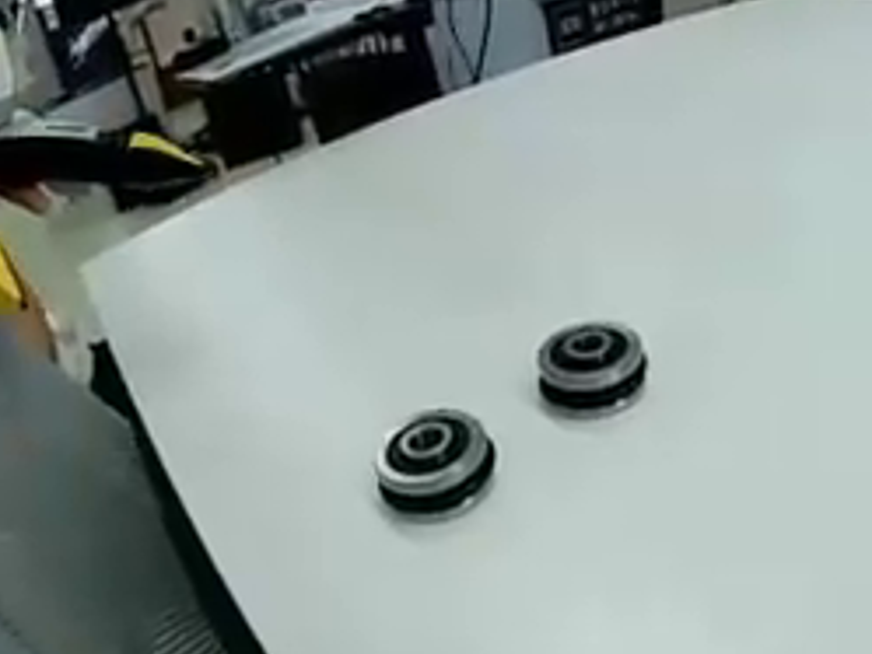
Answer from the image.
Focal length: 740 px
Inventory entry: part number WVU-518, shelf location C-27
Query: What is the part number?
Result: WVU-518
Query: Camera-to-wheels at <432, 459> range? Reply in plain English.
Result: Close to 25.5 cm.
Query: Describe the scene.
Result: Two round metal parts with black grooved sides and center holes sit on a pale tabletop. Behind the table is a cluttered, blurry workspace with dark containers and another work surface. A black and yellow object is visible at the left edge.
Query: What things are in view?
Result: Two round metal parts, pale table, dark containers, black and yellow object
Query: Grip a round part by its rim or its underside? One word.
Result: Rim
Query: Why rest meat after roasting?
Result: Resting lets the juices settle back into the meat so it stays moist when sliced.
